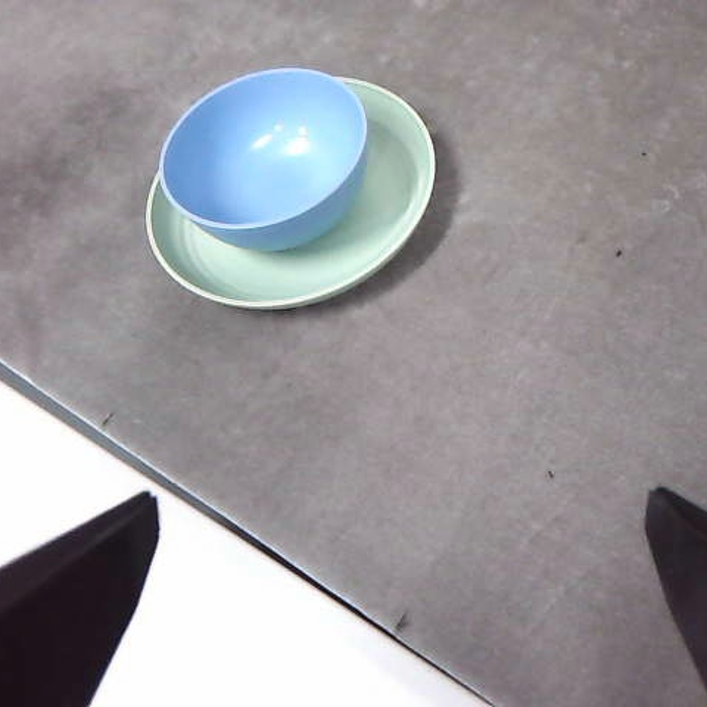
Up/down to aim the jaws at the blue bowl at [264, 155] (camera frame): up
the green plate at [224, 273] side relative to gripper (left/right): left
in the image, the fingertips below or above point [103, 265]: below
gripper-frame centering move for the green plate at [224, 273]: left 4.7 inches, down 1.6 inches
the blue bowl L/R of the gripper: left
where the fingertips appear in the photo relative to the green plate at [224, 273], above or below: below
